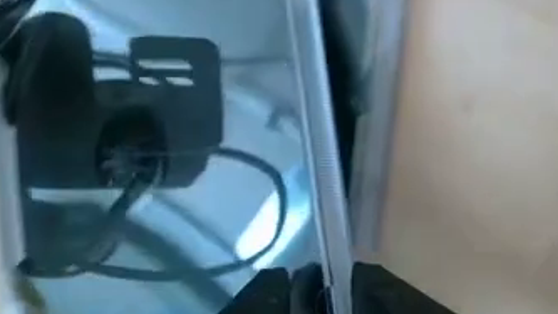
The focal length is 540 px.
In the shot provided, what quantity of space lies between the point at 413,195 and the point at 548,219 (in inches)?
1.06

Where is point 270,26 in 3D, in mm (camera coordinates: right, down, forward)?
(-2, -30, 129)

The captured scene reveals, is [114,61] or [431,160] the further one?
[114,61]

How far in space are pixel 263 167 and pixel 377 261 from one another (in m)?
0.036

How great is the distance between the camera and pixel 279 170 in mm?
133

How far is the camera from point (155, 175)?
16.0 centimetres

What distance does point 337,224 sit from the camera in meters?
0.121

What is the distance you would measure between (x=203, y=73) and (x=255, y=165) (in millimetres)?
29

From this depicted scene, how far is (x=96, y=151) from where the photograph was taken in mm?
173

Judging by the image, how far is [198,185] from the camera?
0.151m

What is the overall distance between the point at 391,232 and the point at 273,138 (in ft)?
0.117

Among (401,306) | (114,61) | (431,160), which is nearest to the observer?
(401,306)

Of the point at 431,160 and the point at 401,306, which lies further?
the point at 431,160

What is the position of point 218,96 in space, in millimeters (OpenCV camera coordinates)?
(-16, -15, 142)

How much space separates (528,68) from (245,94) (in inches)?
2.61

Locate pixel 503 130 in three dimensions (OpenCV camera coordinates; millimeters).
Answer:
(40, -5, 98)

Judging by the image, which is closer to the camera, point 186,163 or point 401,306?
point 401,306

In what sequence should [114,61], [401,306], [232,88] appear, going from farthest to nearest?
1. [114,61]
2. [232,88]
3. [401,306]

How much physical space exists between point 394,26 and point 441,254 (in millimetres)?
47

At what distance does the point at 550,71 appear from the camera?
0.091m

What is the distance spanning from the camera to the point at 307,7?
0.399ft

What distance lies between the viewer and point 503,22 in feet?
0.312

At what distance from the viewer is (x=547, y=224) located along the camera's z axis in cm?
9.5
